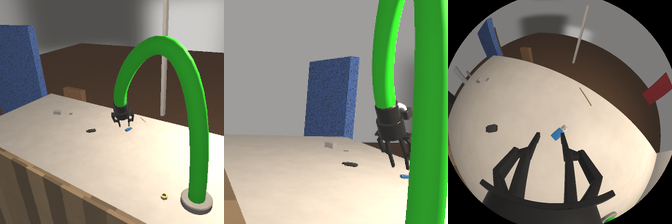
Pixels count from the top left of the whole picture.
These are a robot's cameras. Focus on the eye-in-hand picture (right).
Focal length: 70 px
Operator: Seen from the camera, which is farther off, point 604,100 or point 569,118?
Robot: point 604,100
Operator: how much farther is point 613,81 compared to the plug near 558,132
(in cm) Round it. Number only.
Robot: 110
Operator: How far does the camera sit from point 586,88 (cm)? Round it. Number only.
Robot: 20
Operator: Could you estimate how far point 543,144 is from the camera (cm)? Round it. Number only.
Robot: 14
Operator: Along the viewing direction, how far away is point 561,65 (cm)? Round it. Number only.
Robot: 121
